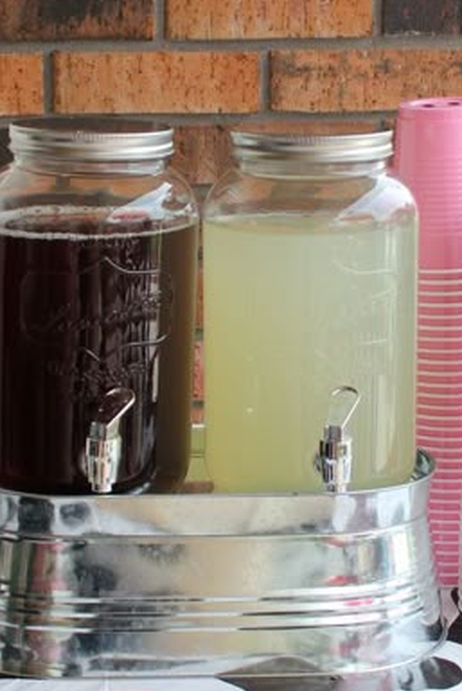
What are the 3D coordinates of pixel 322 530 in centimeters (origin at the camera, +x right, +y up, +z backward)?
(6, -12, -107)

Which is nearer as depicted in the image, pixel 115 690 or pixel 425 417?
pixel 115 690

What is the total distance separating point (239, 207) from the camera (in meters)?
1.13

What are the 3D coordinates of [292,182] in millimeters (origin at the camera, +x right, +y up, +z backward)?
(41, 110, -1118)

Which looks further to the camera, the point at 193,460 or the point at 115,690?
the point at 193,460

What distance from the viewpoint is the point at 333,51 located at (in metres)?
1.88

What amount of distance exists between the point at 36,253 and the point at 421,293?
0.30 meters

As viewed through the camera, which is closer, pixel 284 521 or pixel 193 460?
pixel 284 521

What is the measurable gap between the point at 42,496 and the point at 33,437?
0.05 meters

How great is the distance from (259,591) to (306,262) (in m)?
0.22

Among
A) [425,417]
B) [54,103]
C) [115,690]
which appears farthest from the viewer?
[54,103]

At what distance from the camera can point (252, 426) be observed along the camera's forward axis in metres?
1.12

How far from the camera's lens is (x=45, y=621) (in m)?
1.07

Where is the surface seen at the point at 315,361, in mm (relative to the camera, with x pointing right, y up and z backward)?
(56, -11, -1102)

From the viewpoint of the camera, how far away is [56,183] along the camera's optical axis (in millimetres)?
1106

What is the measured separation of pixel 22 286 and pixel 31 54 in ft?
2.75

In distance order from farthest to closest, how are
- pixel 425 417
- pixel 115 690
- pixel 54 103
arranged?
1. pixel 54 103
2. pixel 425 417
3. pixel 115 690

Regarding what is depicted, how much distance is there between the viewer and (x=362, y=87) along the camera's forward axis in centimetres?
189

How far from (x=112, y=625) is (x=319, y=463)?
169 mm

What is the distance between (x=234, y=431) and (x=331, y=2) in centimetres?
87

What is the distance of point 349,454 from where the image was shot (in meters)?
1.08

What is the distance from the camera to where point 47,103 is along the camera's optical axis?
188 centimetres

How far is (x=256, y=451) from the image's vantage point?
112 centimetres
